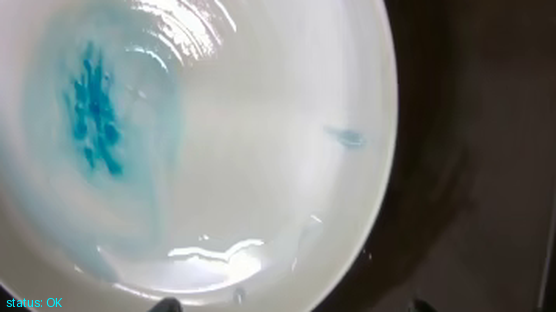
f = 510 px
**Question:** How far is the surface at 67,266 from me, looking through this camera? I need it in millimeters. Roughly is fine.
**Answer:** 207

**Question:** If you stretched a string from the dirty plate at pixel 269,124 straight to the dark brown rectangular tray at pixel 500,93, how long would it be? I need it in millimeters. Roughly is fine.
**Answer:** 71

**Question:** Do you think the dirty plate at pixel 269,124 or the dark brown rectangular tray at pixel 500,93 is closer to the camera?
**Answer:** dark brown rectangular tray

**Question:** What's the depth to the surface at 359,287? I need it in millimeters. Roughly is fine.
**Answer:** 170

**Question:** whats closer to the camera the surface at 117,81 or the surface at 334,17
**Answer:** surface at 334,17

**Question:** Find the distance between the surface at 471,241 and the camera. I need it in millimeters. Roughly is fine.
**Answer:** 153

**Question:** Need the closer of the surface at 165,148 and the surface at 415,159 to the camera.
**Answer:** surface at 415,159

